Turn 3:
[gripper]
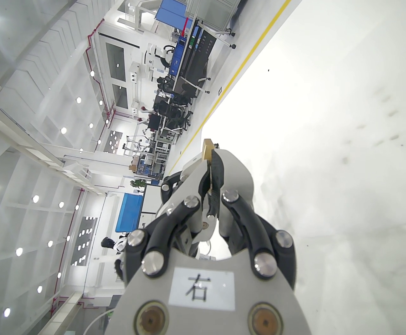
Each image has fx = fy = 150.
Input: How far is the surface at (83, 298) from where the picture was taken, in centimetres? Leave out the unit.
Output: 436.4
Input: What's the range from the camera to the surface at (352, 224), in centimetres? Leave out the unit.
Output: 16.1
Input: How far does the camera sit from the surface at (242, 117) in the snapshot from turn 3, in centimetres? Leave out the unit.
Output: 41.0
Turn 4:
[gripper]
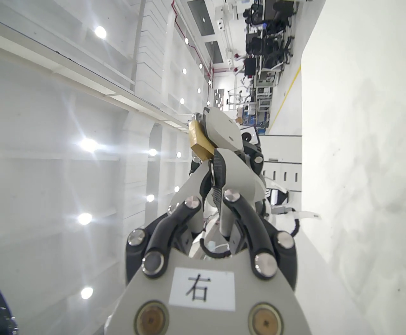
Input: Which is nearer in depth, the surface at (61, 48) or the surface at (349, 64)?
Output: surface at (349, 64)
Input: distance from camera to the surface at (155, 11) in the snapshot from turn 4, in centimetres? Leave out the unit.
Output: 382.3
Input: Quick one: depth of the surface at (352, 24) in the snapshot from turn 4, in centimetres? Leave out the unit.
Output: 24.4
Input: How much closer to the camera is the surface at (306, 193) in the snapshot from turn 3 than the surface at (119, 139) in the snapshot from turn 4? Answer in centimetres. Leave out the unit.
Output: 319.8
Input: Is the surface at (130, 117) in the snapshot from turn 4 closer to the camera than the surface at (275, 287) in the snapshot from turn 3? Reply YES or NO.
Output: NO
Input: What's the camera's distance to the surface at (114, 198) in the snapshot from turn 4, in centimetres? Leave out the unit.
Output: 330.8
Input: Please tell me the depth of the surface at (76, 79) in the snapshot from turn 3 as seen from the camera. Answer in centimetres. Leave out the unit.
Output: 422.4
